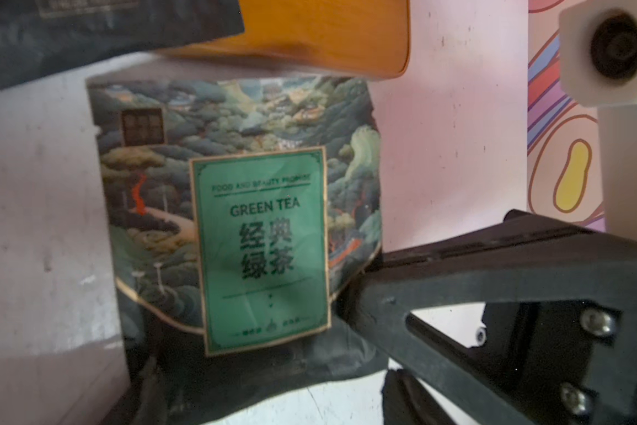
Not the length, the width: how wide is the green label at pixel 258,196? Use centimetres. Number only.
3.5
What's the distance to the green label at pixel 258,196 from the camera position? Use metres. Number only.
0.095
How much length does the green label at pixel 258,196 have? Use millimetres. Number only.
49
